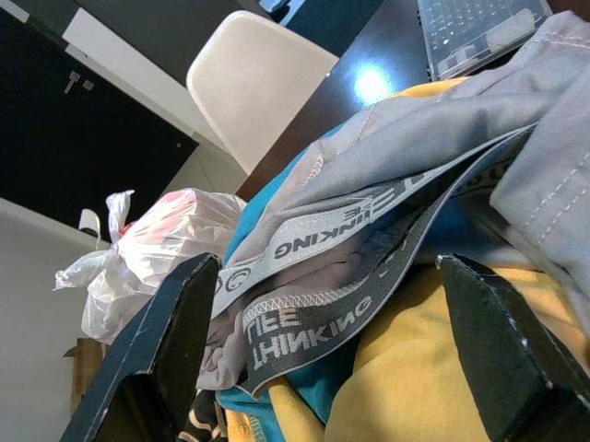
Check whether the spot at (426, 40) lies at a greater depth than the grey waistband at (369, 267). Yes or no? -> yes
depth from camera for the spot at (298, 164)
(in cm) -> 27.0 centimeters
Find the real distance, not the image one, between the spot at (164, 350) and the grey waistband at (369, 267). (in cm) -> 10.4 centimeters
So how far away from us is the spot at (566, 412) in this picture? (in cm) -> 6.9 centimeters
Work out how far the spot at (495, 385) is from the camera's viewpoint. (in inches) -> 3.2 inches
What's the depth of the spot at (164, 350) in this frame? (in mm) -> 72 millimeters
